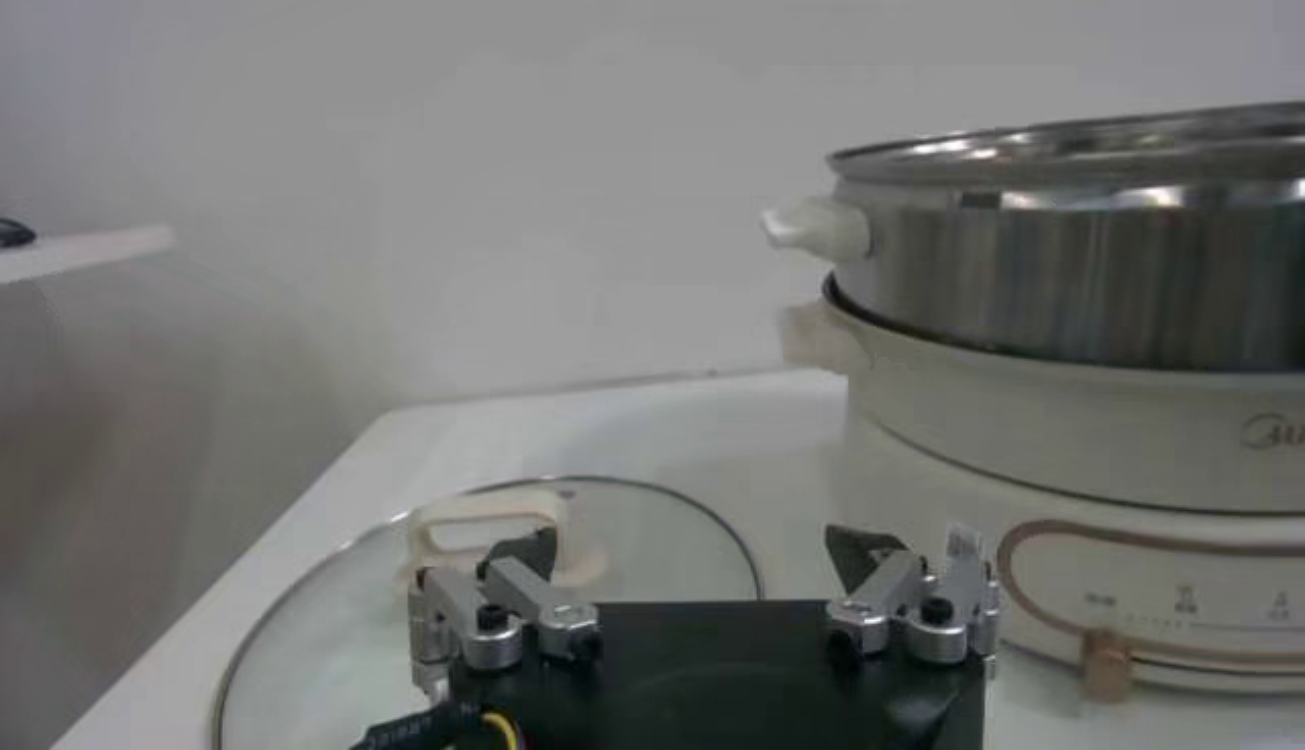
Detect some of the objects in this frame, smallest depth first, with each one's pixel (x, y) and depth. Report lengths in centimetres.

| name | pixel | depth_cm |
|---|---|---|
| stainless steel steamer pot | [1175, 241] | 21.3 |
| white electric cooker | [1077, 349] | 24.0 |
| glass pot lid | [329, 661] | 34.9 |
| white shelf | [49, 255] | 43.7 |
| black object | [13, 235] | 47.2 |

